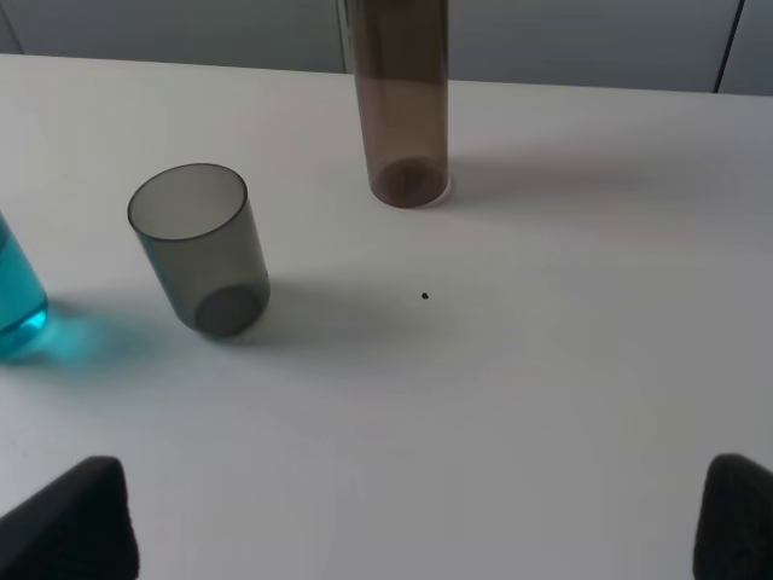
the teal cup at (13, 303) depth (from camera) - 40.9cm
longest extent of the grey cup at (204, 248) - 9.7cm
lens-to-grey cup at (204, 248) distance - 36.8cm
